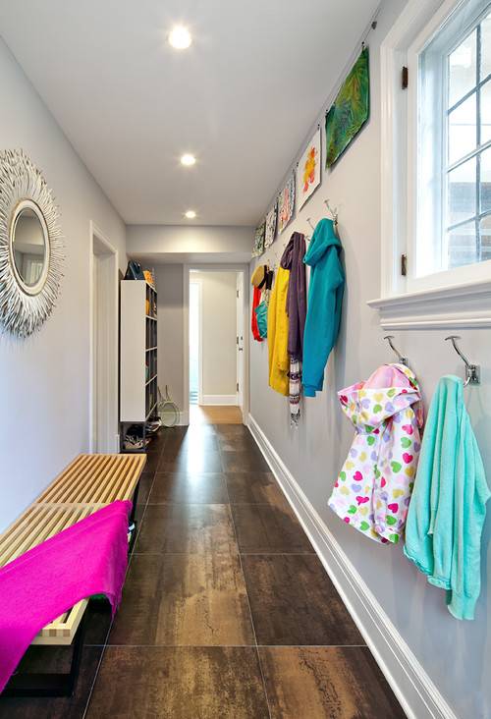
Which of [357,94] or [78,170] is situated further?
[78,170]

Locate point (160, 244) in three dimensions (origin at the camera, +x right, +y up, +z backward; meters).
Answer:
(-0.94, 1.28, -4.54)

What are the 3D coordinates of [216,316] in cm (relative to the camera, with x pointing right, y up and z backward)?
(-48, 71, -680)

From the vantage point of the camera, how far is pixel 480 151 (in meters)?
1.10

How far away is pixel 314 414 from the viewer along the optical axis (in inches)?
93.5

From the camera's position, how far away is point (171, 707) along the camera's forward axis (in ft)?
4.19

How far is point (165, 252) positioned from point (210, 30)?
120 inches

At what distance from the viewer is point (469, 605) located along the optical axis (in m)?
0.97

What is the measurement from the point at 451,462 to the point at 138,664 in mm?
1287

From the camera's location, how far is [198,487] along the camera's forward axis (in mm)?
3129

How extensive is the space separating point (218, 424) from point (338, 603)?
3655 mm

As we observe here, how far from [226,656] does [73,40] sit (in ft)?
8.10

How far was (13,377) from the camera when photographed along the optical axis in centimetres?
173

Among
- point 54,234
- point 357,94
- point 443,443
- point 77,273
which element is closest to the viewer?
point 443,443

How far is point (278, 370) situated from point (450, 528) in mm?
1791

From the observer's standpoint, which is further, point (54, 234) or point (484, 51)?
point (54, 234)

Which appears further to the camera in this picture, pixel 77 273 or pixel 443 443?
pixel 77 273

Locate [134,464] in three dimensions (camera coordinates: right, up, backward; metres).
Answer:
(-0.67, -0.62, -2.45)

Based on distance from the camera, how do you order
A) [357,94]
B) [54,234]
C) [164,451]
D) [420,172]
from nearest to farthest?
[420,172] → [357,94] → [54,234] → [164,451]

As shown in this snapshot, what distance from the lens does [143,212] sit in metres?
4.03

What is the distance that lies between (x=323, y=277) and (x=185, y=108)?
1208 millimetres

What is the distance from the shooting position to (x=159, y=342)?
536 centimetres

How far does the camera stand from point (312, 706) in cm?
129
